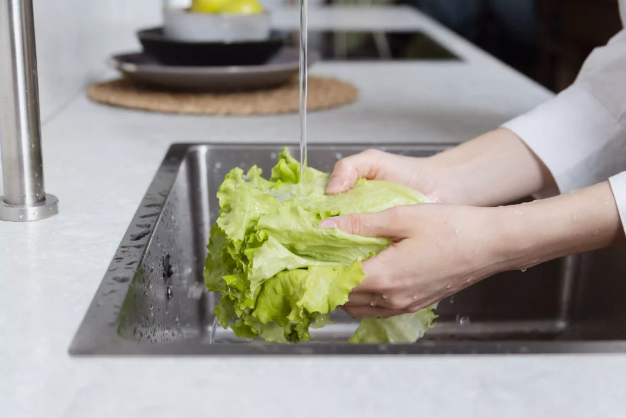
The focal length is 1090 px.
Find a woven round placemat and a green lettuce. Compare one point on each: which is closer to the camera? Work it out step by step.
Woven round placemat: pixel (225, 100), depth ~ 154.3 cm
Green lettuce: pixel (298, 254), depth ~ 100.5 cm
Comparison: 100.5 < 154.3
Answer: green lettuce
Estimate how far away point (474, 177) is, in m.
1.174
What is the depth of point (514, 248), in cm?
99.7
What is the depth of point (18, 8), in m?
1.001
